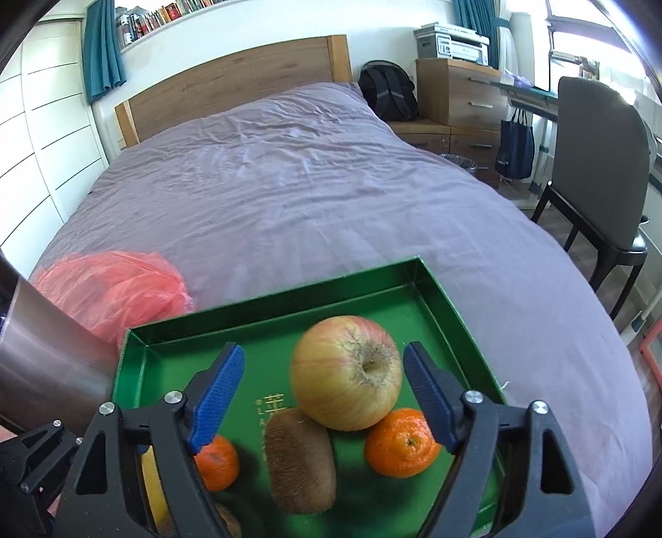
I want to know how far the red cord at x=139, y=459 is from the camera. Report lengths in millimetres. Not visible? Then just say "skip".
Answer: skip
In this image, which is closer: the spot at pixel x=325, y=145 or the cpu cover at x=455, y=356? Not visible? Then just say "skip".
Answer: skip
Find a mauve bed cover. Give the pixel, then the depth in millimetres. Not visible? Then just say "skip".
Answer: x=290, y=186, 429 mm
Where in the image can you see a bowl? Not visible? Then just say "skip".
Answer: skip
